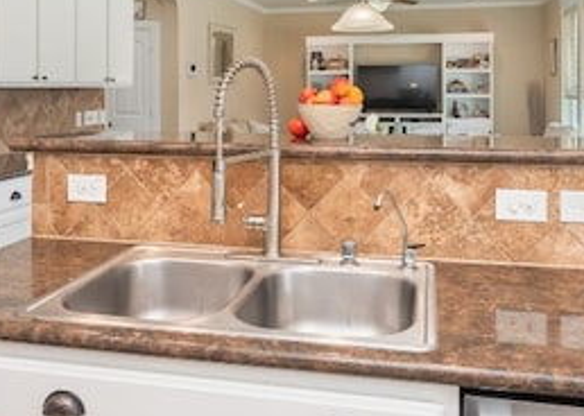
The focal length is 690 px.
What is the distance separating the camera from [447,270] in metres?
1.68

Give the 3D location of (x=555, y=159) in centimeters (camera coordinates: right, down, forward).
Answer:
(62, -12, 164)

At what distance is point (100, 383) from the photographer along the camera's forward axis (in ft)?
4.23

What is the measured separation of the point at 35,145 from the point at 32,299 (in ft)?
2.09

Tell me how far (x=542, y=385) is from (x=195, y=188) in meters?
1.07

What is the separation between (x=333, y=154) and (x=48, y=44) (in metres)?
2.76

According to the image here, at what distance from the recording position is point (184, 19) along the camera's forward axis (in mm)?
6491

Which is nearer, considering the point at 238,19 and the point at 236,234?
the point at 236,234

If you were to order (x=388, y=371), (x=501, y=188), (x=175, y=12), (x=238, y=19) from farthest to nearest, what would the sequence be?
(x=238, y=19), (x=175, y=12), (x=501, y=188), (x=388, y=371)

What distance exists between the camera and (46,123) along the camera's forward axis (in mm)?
4679

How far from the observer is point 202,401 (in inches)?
49.0

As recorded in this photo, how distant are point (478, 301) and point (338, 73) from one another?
7.86m

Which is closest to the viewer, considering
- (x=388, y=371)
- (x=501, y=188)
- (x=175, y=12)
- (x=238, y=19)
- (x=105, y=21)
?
(x=388, y=371)

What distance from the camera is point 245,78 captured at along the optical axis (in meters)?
8.79

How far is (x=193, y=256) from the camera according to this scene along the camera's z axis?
181cm

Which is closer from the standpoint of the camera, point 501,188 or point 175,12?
point 501,188

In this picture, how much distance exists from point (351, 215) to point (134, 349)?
72 cm

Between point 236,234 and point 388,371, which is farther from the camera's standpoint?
point 236,234

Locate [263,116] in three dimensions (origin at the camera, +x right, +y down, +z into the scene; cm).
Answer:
(-40, -132, 970)

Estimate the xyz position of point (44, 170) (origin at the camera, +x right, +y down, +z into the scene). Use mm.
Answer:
(-705, -114, 1986)

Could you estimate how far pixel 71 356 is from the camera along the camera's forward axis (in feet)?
4.28

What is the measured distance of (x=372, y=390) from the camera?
46.2 inches

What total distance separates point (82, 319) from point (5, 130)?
10.9 ft
